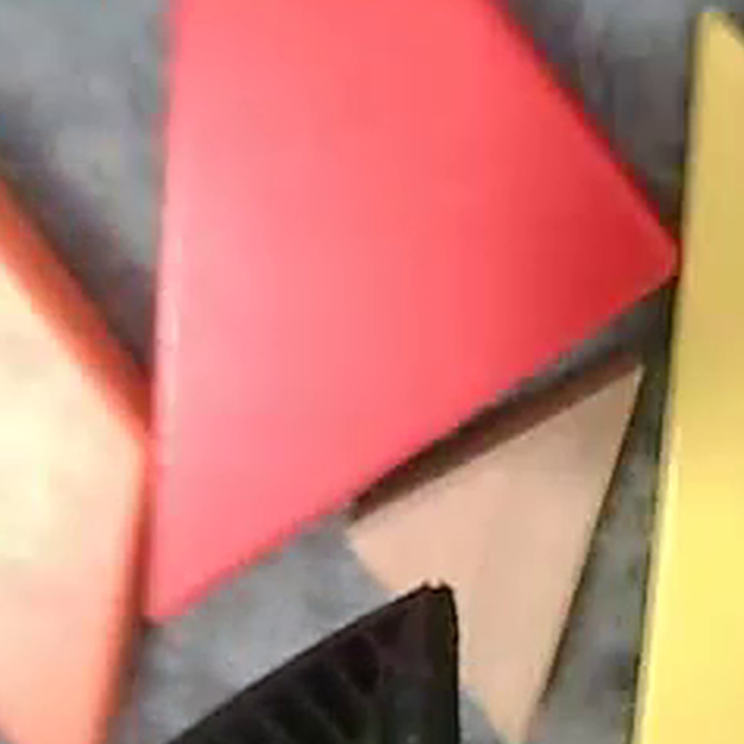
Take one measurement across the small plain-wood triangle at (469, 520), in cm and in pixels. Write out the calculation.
Actual size ≈ 2.2 cm
Edge pixels: (391, 495), (588, 558)
Size in the image = √((588 - 391)² + (558 - 495)²) = 207 px
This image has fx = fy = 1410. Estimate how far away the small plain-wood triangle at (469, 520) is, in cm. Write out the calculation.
Distance = focal length · actual size / size in the image = 1410 · 2.2 / 207 = 15.0 cm
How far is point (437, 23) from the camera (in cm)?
12.5
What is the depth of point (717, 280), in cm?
13.1
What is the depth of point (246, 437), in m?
0.139
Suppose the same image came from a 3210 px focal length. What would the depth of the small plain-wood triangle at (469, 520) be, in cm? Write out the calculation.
Distance = focal length · actual size / size in the image = 3210 · 2.2 / 207 = 34.1 cm
